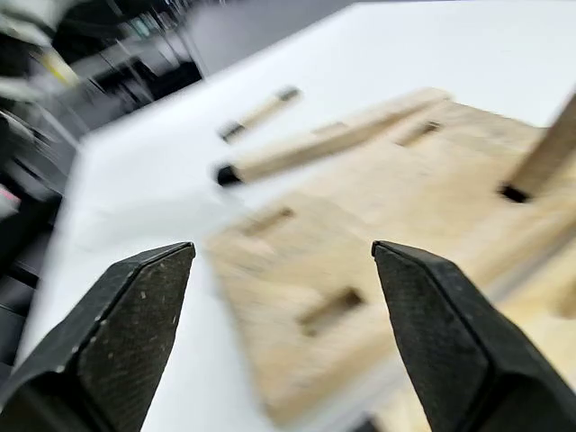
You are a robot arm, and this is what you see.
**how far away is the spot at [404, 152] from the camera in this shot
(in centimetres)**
22.4 centimetres

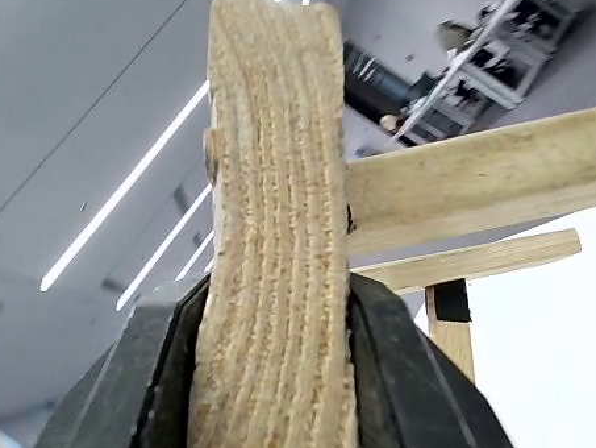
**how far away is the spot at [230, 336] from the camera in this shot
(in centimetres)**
6.9 centimetres

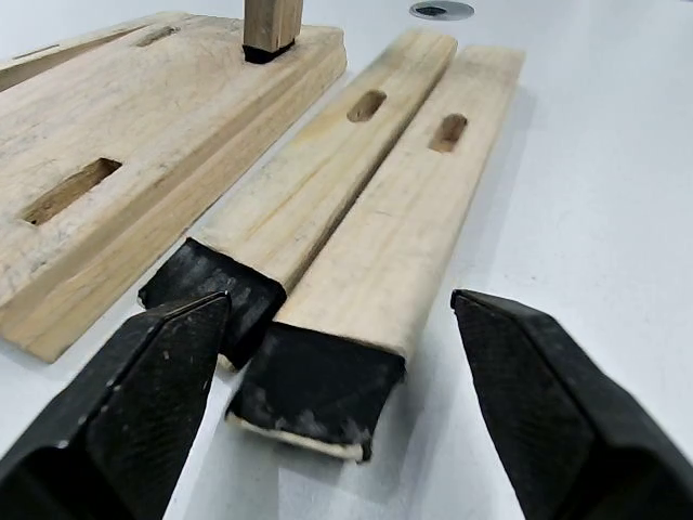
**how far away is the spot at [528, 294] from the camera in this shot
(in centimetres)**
12.6 centimetres

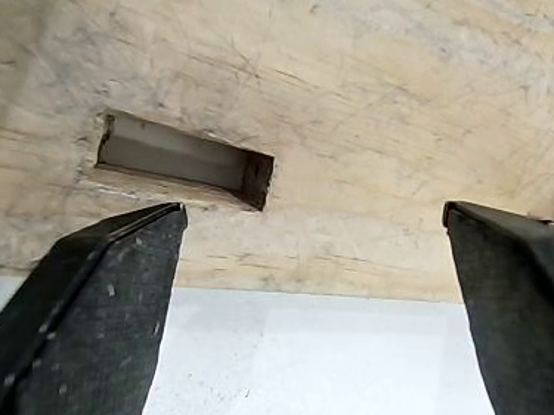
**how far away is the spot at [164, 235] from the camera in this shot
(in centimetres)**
9.0 centimetres

